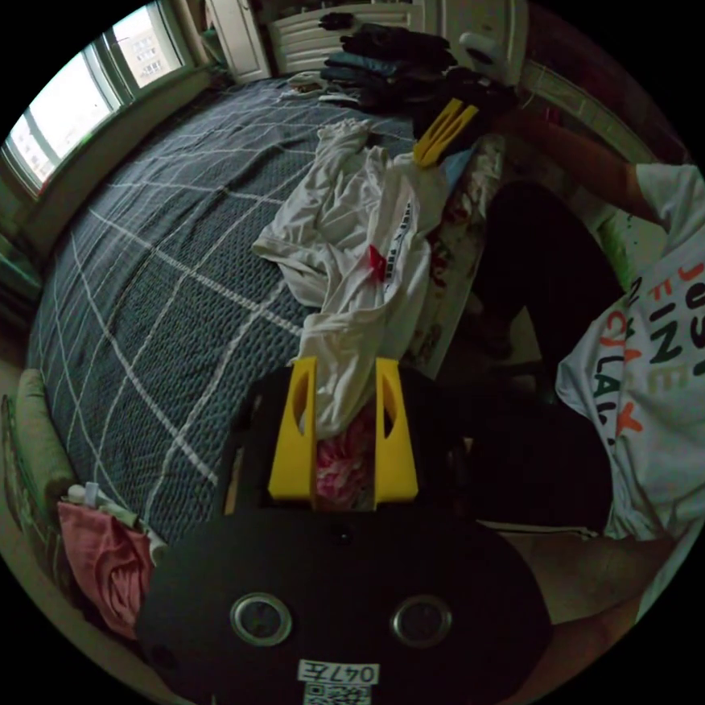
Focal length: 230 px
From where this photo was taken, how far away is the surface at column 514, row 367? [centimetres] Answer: About 66.4 centimetres.
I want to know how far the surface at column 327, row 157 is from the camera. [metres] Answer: About 0.372 metres.
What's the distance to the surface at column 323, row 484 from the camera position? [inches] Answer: About 9.2 inches.
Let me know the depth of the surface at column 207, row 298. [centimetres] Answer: About 30.6 centimetres.
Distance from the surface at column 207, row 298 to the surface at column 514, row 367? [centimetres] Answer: About 87.0 centimetres.
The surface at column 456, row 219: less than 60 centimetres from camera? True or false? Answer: True.
